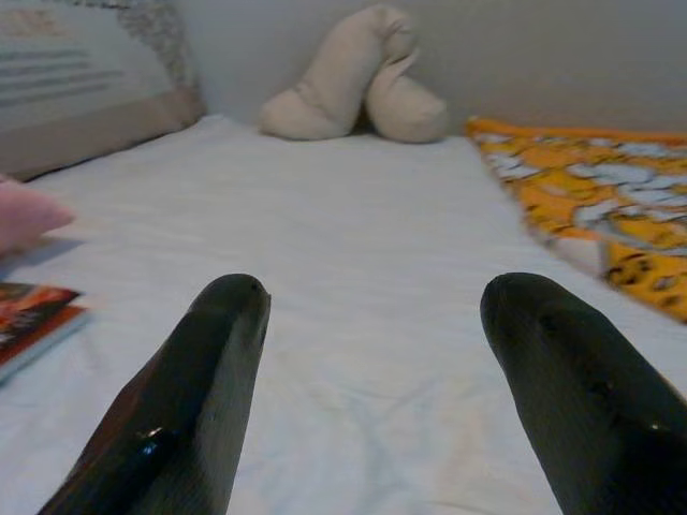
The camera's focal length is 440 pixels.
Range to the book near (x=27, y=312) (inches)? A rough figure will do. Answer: 14 inches
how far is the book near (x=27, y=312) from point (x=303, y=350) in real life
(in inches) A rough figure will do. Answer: 9 inches
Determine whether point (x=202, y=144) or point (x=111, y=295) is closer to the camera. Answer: point (x=111, y=295)
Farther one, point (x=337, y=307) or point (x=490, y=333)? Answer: point (x=337, y=307)
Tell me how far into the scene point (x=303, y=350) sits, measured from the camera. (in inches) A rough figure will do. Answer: 14 inches
